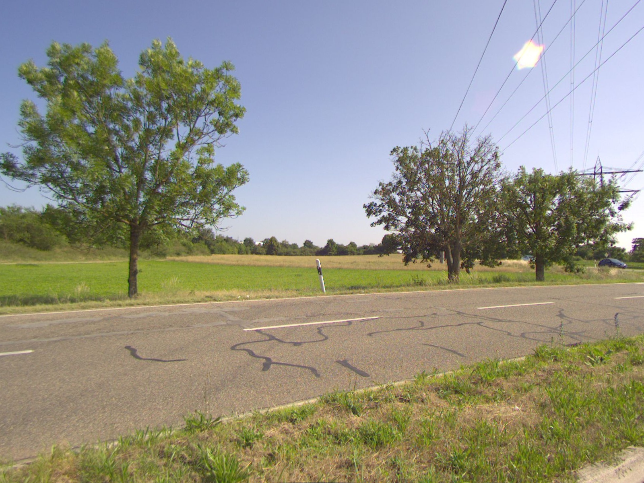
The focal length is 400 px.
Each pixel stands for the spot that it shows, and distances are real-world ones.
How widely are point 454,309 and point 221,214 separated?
799cm

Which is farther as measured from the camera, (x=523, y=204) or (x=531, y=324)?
(x=523, y=204)

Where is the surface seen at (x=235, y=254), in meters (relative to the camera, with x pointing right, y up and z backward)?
(-15.55, -2.31, -70.87)

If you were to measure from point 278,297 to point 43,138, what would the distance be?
6.61 metres

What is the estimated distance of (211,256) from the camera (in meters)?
63.5

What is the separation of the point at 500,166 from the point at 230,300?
11.9 metres

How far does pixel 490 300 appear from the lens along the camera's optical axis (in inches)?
417

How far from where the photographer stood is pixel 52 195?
9536mm

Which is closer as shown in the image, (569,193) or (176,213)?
(176,213)

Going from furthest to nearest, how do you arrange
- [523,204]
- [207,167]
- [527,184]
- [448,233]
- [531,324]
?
[523,204], [527,184], [448,233], [207,167], [531,324]

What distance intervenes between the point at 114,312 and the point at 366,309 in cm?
529

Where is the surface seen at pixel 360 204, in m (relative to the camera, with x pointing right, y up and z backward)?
(1.84, 1.70, -18.86)

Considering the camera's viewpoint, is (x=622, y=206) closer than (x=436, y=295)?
No

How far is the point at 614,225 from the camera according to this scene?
67.2ft

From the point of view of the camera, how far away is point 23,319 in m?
7.27

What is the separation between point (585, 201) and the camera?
2106cm

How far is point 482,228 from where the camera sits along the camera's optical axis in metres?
19.7

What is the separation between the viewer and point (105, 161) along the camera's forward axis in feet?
36.3

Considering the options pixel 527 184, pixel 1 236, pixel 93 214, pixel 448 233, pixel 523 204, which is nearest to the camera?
pixel 93 214

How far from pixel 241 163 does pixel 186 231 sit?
8.17 ft

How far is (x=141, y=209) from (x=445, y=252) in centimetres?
1338

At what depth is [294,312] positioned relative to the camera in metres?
8.37

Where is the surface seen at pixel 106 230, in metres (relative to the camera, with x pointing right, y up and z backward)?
(-5.61, 0.27, -10.29)
